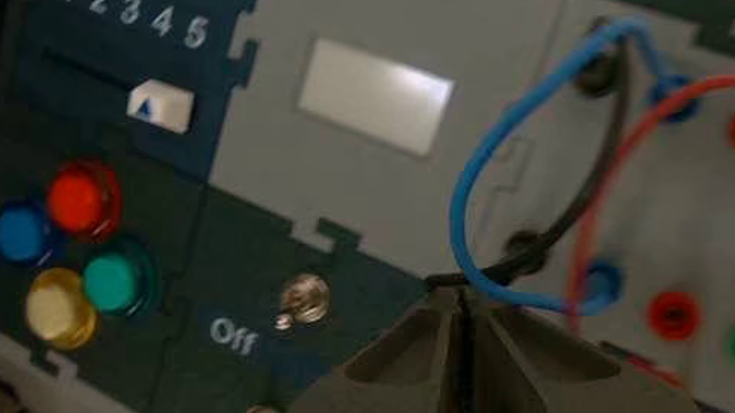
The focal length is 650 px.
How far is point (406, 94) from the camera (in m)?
0.207
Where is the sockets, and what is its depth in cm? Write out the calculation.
Position in the image: (675, 313)
Opposite edges: (646, 316), (700, 316)
Apparent span = 700 - 646 = 54 px
True span ≈ 1.5 cm
Distance = focal length × true span / apparent span = 650 × 1.5 / 54 = 18.1 cm
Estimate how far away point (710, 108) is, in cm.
17.9
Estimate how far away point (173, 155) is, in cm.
23.6
